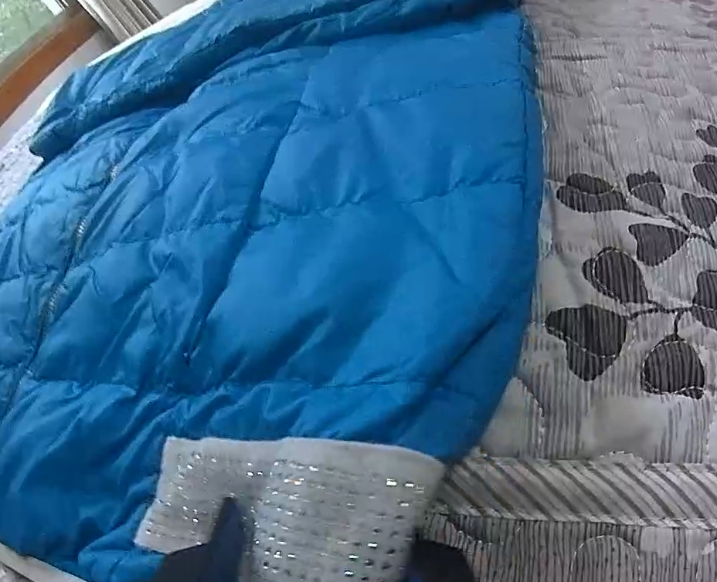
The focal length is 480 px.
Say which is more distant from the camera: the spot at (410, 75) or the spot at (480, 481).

spot at (410, 75)

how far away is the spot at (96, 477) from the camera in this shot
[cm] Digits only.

13.3

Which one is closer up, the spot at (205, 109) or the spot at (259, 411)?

spot at (259, 411)

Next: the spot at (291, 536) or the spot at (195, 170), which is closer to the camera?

spot at (291, 536)

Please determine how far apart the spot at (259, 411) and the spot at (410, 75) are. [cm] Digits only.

15.5

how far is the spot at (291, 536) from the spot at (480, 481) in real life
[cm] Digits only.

4.7

